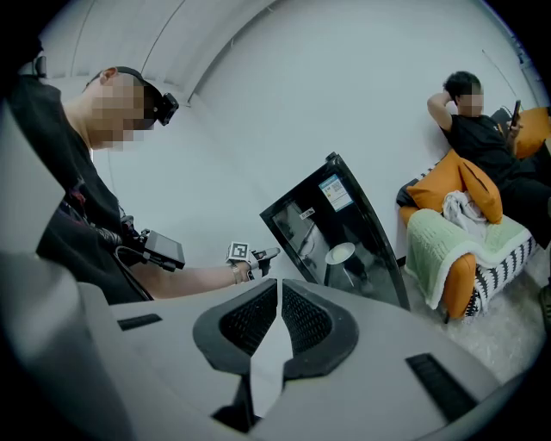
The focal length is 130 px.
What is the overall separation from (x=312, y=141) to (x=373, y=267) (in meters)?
0.858

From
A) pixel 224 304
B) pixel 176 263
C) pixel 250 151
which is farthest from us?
pixel 250 151

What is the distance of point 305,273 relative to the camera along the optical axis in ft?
1.790

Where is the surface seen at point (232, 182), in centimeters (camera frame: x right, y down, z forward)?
(-36.2, -29.1, 103.7)

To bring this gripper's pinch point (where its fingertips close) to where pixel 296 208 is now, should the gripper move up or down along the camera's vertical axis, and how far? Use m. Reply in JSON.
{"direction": "up", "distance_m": 0.083}

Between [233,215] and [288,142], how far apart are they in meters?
0.684

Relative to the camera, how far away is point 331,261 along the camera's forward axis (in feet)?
1.629

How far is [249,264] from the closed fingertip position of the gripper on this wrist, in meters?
0.349

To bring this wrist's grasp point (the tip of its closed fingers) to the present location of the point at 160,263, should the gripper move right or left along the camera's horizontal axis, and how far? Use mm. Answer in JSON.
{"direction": "left", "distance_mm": 263}

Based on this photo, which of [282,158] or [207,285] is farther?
[282,158]

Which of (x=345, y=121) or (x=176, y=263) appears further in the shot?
(x=345, y=121)

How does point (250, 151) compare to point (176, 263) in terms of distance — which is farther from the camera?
point (250, 151)

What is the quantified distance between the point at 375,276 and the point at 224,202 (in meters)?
0.946

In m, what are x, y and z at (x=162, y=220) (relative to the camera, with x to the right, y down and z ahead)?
(-0.556, 0.015, 0.520)

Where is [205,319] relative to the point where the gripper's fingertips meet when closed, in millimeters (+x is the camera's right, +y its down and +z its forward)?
(-27, -3, -58)

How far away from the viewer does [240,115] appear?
1.001m

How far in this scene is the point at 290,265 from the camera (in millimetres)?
994

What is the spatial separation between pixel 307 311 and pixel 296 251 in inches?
19.21

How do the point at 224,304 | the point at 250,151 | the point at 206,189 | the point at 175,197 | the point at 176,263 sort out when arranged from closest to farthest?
the point at 224,304 < the point at 176,263 < the point at 175,197 < the point at 206,189 < the point at 250,151

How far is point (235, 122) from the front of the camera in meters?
1.038

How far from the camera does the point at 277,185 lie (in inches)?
40.86

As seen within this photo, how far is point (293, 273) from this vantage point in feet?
3.180

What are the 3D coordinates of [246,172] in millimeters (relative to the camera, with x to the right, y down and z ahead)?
(-258, -398, 1119)

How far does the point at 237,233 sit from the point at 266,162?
0.623 m

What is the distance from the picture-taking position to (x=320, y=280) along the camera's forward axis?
539 millimetres

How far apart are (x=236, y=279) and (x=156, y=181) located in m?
0.706

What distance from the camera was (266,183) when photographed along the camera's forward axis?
1.072m
